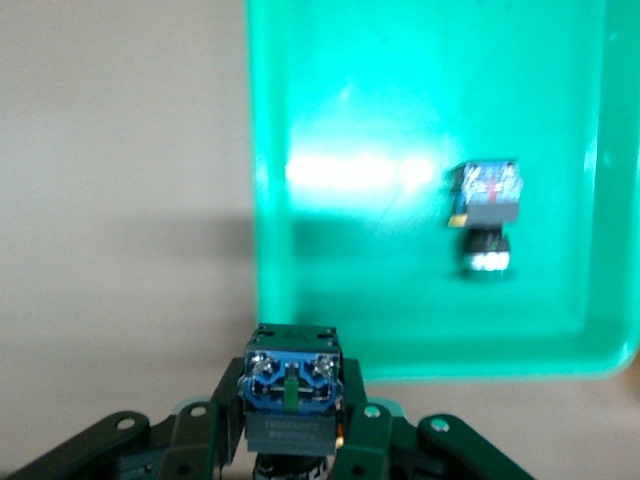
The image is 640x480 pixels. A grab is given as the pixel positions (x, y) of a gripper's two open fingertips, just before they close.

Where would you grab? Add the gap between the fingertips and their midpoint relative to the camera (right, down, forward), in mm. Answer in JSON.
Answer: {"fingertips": [[437, 215], [521, 219]], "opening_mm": 58, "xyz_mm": [108, -16, 266]}

